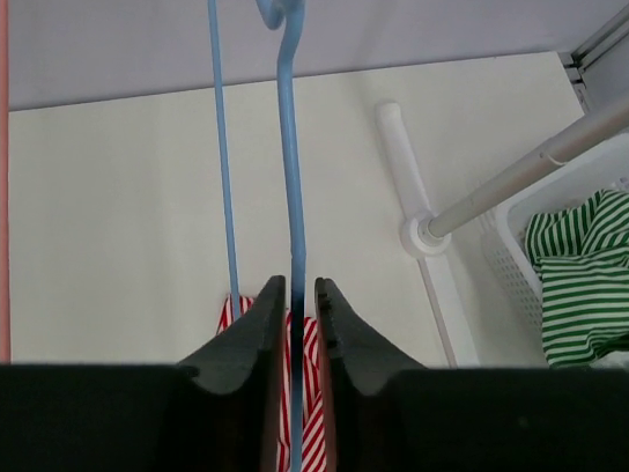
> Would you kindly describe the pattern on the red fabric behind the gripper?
Red and white stripes
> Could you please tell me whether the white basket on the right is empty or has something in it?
The white basket has fabric in it.
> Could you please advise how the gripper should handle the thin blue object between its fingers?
Grip the thin blue bar firmly but gently so that it doesn't slip or bend.
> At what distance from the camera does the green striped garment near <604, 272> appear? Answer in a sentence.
Judging by eye, the green striped garment near <604, 272> is 0.464 m from the camera.
